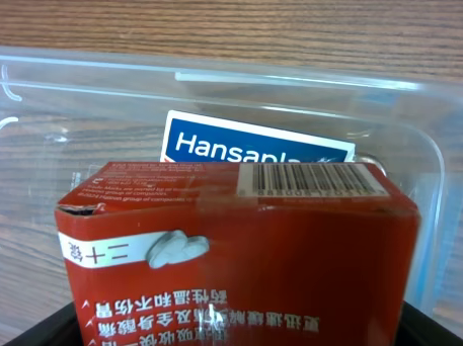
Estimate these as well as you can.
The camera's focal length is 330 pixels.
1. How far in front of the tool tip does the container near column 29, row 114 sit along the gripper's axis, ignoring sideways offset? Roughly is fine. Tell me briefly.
173 millimeters ahead.
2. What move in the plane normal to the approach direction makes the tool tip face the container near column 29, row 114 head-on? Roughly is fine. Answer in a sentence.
Move 157 millimeters to the left and 14 millimeters up to align with the container near column 29, row 114.
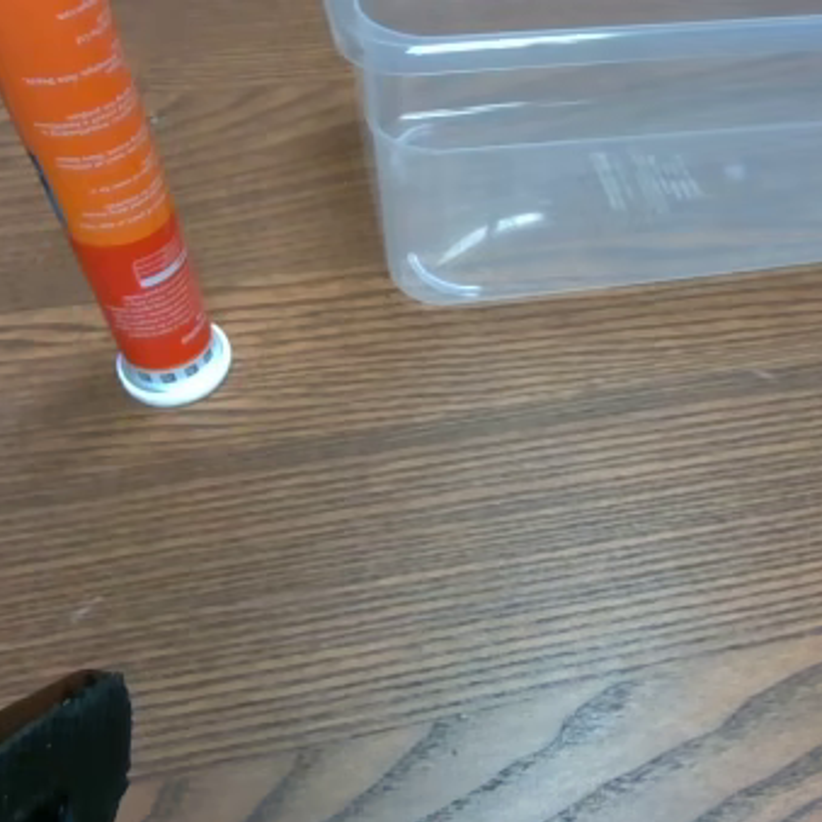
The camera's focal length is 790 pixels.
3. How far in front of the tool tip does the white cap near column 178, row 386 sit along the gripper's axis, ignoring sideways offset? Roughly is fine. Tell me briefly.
150 millimeters ahead.
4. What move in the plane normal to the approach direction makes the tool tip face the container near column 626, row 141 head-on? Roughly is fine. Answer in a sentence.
Move 36 millimeters to the right and 50 millimeters up to align with the container near column 626, row 141.
